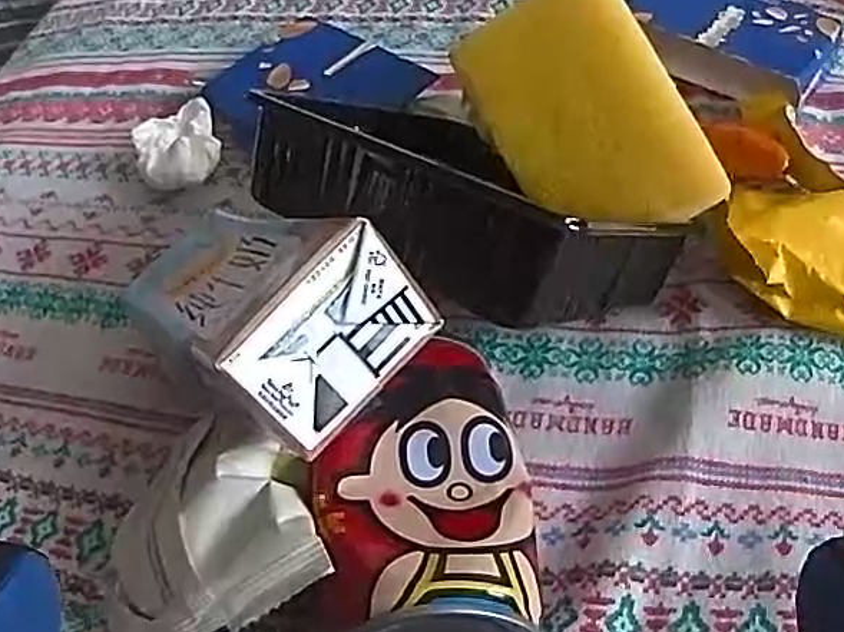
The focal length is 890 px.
Prompt: For this image, determine the depth of the black tray at (430, 184).
Response: around 0.219 metres

Prompt: How wide does the hand have to open to take the yellow sponge at (589, 125)?
Response: around 0.058 metres

Prompt: Give me the range from the camera to the yellow sponge at (589, 125).
Response: around 0.266 metres

